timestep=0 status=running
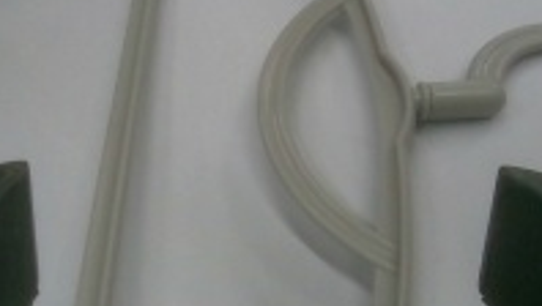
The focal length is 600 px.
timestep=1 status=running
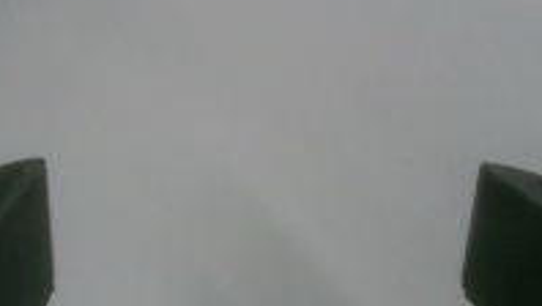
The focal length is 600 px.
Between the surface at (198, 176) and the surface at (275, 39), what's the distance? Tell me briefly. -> Close to 7.3 cm.
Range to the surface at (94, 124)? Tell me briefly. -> I'd say 22.9 cm.
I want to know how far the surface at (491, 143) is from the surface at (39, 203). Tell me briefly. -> They're about 17.2 cm apart.
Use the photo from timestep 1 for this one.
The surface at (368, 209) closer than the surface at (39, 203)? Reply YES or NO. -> NO
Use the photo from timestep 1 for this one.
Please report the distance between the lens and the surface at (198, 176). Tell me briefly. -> The depth is 21.4 cm.
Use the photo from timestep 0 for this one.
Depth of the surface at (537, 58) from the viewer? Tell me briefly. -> It's roughly 22.1 cm from the lens.
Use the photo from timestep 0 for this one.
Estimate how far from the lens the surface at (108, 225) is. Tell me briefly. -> Depth: 19.9 cm.
